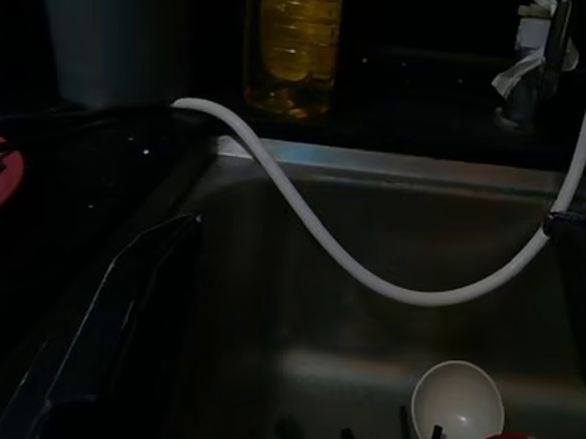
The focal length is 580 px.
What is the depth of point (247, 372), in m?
0.493
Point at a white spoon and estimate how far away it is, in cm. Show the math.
Position in the image: (459, 398)
Edges: (417, 433), (496, 388)
Apparent span = √((496 − 417)² + (433 − 388)²) = 91 px
Real span ≈ 7.5 cm
Depth = focal length × real span ÷ apparent span = 580 × 7.5 ÷ 91 = 47.8 cm
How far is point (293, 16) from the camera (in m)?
0.506
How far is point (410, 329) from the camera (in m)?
0.511
